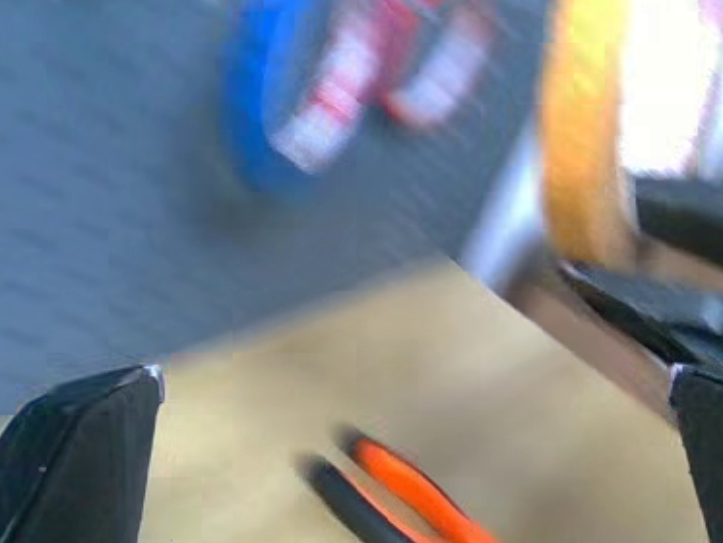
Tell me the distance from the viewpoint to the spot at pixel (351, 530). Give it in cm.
~34.8 cm.
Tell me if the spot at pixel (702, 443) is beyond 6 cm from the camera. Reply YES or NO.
YES.
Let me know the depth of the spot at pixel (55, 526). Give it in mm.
~68 mm.
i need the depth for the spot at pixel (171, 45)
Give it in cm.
~30.3 cm.
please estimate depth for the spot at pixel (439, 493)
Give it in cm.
~37.4 cm.
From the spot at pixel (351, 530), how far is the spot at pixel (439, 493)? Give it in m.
~0.051 m.
